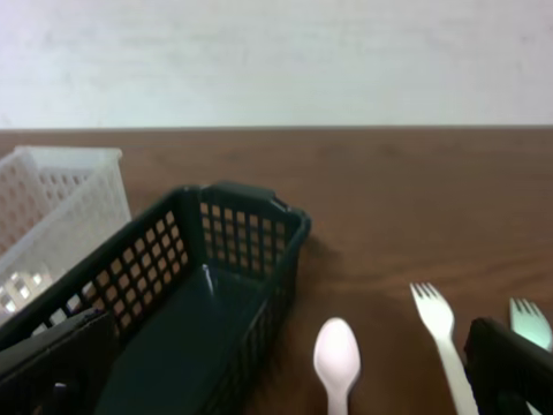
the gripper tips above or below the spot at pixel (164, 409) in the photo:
Above.
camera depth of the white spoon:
27.5 cm.
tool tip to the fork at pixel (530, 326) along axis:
14.3 cm.
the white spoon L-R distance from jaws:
3.4 cm to the right.
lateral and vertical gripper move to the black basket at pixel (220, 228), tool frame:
6.2 cm to the left, then 8.7 cm down.
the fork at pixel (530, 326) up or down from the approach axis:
Down.
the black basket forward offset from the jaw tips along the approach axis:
22.5 cm.
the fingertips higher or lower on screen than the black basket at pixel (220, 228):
Lower.
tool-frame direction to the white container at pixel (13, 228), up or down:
Down.
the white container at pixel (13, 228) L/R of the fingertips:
Left.
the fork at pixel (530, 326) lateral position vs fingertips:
17.9 cm to the right.
